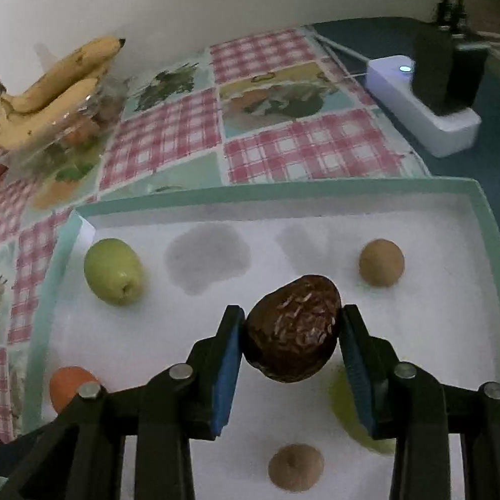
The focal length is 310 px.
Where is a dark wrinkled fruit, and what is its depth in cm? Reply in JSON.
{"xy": [291, 328], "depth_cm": 10.5}
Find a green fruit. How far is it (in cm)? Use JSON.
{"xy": [113, 269], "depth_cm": 15.9}
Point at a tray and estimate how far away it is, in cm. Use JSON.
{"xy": [450, 316], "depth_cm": 15.2}
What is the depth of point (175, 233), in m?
0.207
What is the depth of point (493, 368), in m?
0.131
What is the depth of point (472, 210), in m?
0.169
